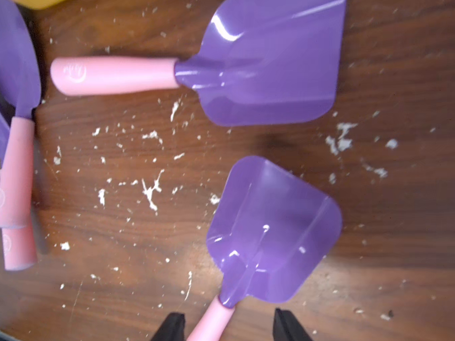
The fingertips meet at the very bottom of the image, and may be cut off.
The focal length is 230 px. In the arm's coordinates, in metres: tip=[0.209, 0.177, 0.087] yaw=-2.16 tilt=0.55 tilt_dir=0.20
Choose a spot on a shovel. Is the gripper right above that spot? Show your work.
Shovel: pixel (261, 73)
Spot straight below the gripper: (260, 266)
Gap right in the image ≈ 0.000 m
Gap up in the image ≈ 0.119 m
Image right, in the arm's axes = (cos(yaw), sin(yaw)) = (cos(-2.16), sin(-2.16)) = (-0.556, -0.831)
Image up, in the arm's axes = (-sin(yaw), cos(yaw)) = (0.831, -0.556)
Move = gap right × image right + gap up × image up = 0.000 × (-0.556, -0.831) + 0.119 × (0.831, -0.556) = (0.099, -0.066) m
Target = tip + move = (0.209, 0.177) + (0.099, -0.066) = (0.308, 0.111) m
Distance to move = √(0.099² + (-0.066)²) = 0.119 m
Lined up (within 0.02 m)? 0.119 ≥ 0.02, so no
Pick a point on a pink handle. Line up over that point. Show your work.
Pink handle: pixel (89, 75)
Spot straight below the gripper: (260, 266)
Gap right in the image ≈ -0.130 m
Gap up in the image ≈ 0.132 m
Image right, in the arm's axes = (cos(yaw), sin(yaw)) = (cos(-2.16), sin(-2.16)) = (-0.556, -0.831)
Image up, in the arm's axes = (-sin(yaw), cos(yaw)) = (0.831, -0.556)
Move = gap right × image right + gap up × image up = -0.130 × (-0.556, -0.831) + 0.132 × (0.831, -0.556) = (0.182, 0.035) m
Target = tip + move = (0.209, 0.177) + (0.182, 0.035) = (0.391, 0.212) m
Distance to move = √(0.182² + 0.035²) = 0.185 m
Lined up to begin with (within 0.02 m)? 0.185 ≥ 0.02, so no
